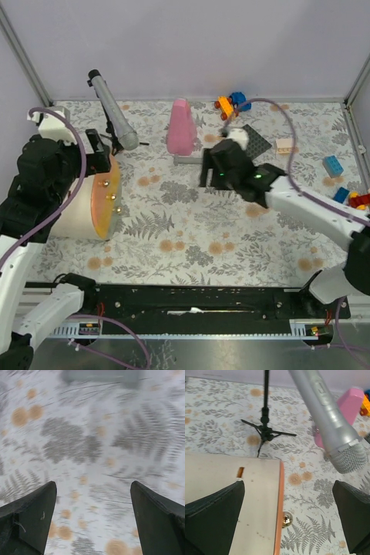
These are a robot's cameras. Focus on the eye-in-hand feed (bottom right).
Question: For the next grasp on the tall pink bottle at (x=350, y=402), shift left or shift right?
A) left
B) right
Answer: B

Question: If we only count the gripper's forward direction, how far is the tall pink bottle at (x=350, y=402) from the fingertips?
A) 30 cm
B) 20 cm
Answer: A

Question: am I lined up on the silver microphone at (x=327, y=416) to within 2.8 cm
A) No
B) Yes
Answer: A

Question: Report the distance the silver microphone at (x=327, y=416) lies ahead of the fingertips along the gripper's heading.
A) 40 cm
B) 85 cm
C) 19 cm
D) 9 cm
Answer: D

